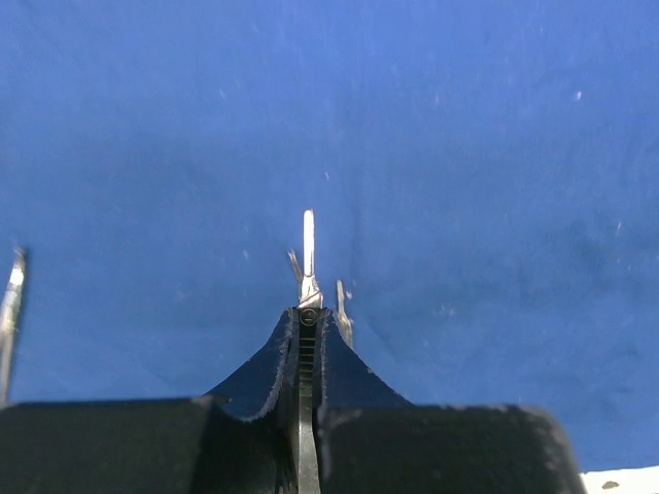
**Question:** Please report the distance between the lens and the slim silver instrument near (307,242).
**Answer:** 7.4 inches.

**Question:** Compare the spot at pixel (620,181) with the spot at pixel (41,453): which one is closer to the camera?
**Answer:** The spot at pixel (41,453).

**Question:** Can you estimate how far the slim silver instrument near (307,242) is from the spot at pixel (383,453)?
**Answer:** 6.2 inches.

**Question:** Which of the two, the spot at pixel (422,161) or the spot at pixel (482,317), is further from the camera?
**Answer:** The spot at pixel (482,317).

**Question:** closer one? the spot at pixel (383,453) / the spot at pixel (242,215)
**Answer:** The spot at pixel (383,453).

